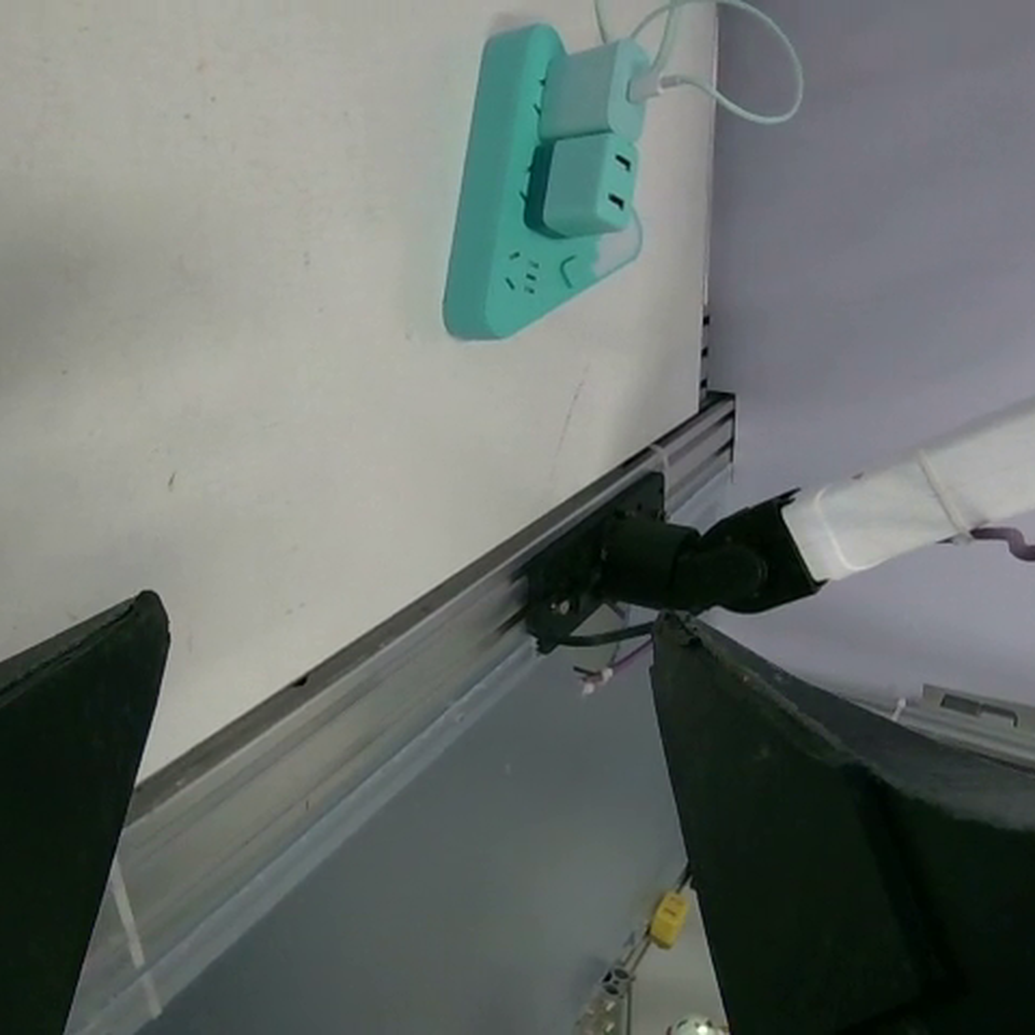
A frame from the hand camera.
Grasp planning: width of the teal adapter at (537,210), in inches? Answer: 3.3 in
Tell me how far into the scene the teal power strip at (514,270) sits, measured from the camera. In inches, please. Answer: 16.2 in
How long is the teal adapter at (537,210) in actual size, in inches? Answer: 4.9 in
